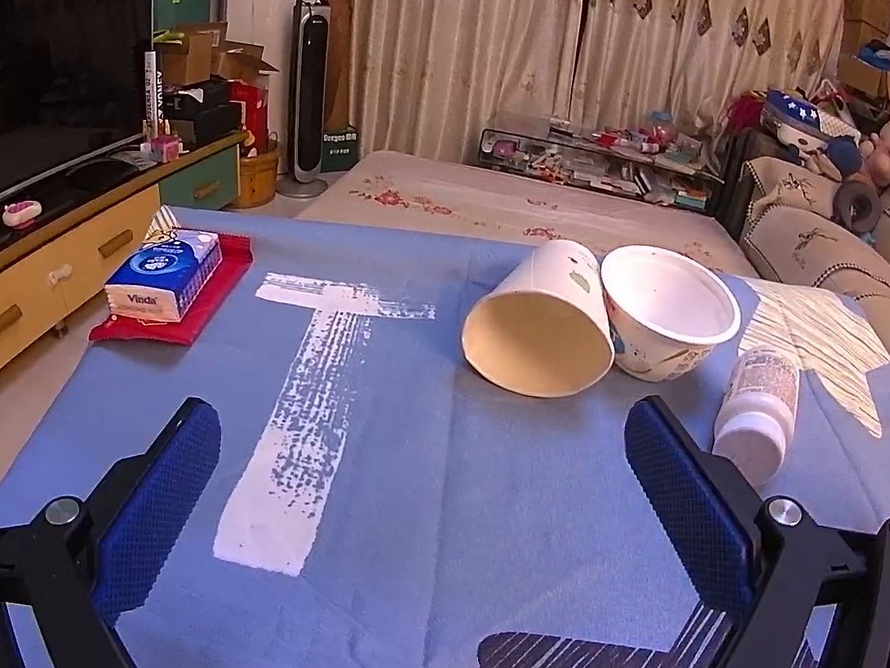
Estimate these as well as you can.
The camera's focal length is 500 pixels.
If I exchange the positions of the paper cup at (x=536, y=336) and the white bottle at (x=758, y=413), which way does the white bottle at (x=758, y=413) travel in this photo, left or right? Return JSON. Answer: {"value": "left"}
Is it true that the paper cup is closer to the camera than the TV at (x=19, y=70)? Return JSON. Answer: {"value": "yes"}
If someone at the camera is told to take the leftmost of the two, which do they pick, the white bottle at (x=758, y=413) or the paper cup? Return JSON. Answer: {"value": "the paper cup"}
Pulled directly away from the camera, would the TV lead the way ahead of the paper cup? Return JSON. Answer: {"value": "yes"}
